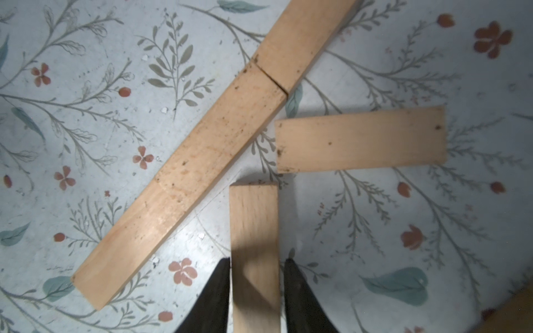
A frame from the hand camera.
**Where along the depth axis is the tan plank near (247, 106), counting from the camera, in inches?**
Roughly 3.6 inches from the viewpoint.

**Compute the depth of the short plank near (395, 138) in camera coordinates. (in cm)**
It's roughly 8.5 centimetres from the lens.

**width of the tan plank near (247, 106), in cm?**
About 2.5 centimetres, judging by the image.

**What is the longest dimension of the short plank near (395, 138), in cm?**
Best guess, 7.5 centimetres.

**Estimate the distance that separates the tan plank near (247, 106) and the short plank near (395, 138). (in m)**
They're about 0.070 metres apart.

